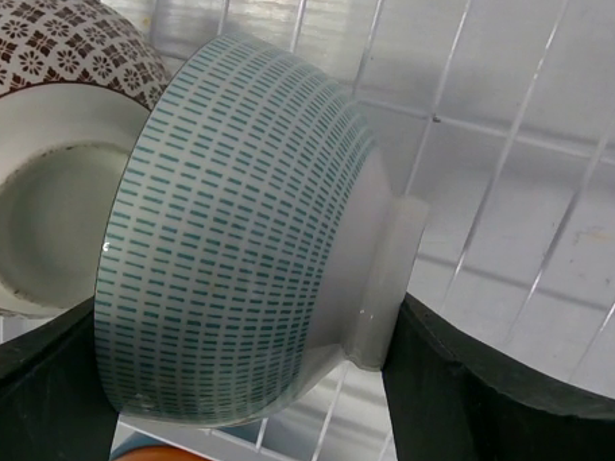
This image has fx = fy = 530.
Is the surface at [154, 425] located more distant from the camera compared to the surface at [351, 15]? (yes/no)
yes
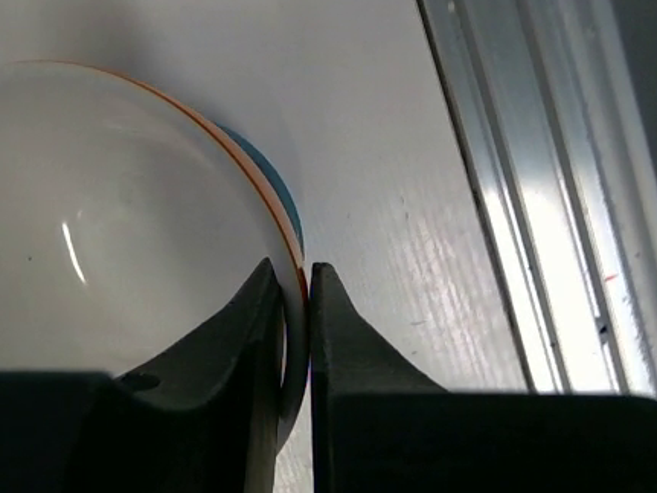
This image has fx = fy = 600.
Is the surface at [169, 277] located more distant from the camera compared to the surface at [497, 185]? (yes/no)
no
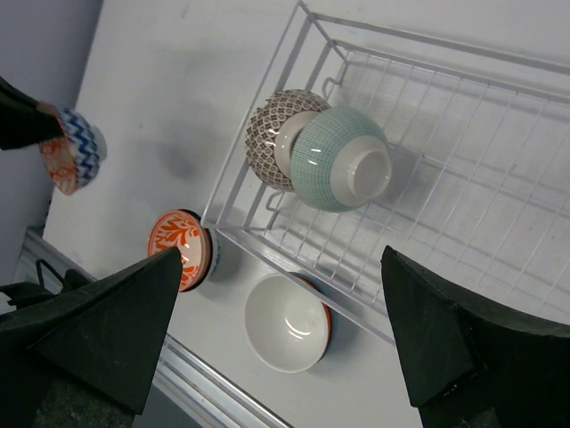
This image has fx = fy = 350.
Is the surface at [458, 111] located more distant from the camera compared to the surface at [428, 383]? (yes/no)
yes
